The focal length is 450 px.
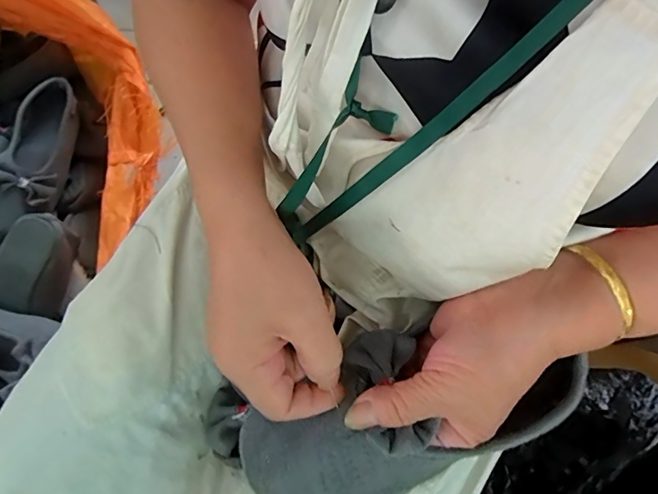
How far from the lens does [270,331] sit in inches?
9.41

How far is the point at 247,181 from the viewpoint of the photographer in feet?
0.823

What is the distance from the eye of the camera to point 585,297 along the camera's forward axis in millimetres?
247

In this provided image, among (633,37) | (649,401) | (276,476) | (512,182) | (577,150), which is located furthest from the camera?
(649,401)

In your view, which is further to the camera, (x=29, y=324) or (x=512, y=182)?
(x=29, y=324)

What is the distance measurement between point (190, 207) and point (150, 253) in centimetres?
4.8

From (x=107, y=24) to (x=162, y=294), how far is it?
50.0 cm

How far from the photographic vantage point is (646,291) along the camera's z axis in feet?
0.813

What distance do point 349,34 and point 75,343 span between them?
279 millimetres

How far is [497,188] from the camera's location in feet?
0.635

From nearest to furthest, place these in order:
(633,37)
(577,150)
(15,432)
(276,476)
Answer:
(633,37), (577,150), (276,476), (15,432)

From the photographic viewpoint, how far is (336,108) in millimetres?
217

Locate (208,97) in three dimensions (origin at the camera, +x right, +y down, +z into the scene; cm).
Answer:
(-7.7, -9.6, 28.2)

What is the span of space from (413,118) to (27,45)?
2.770ft

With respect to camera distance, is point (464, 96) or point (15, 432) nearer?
point (464, 96)

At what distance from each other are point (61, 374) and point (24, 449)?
4.9 cm

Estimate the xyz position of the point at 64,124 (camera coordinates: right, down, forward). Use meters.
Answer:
(-0.383, -0.178, 0.631)

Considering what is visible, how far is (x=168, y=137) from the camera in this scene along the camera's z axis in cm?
56.8

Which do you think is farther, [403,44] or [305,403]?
[305,403]

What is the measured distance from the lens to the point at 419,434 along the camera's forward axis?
0.267 m

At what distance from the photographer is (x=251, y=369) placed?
23.8cm

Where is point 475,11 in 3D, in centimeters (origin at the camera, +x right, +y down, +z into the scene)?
(5.5, -8.9, 16.8)

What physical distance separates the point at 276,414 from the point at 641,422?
1.434 feet
